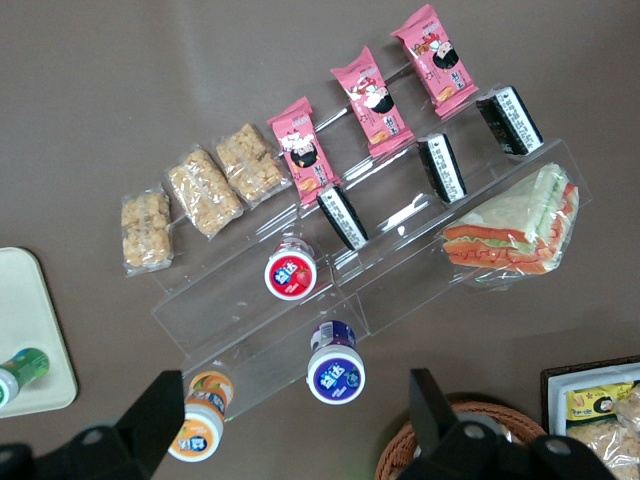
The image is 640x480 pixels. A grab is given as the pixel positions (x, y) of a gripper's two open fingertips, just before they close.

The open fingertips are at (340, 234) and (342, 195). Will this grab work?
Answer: No

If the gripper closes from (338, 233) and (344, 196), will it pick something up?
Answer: No

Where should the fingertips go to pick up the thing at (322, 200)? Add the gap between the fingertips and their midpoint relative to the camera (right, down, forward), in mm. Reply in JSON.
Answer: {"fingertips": [[323, 227], [360, 203]], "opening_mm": 51, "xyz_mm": [20, -29, 451]}

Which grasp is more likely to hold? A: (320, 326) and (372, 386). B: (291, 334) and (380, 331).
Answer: A

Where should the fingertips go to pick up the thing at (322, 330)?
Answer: [[298, 367], [372, 361]]

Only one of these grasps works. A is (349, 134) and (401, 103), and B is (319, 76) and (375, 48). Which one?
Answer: A

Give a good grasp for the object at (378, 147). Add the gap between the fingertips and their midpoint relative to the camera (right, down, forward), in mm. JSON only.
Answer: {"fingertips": [[347, 124], [393, 95]], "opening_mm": 69, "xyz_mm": [60, -170, 501]}

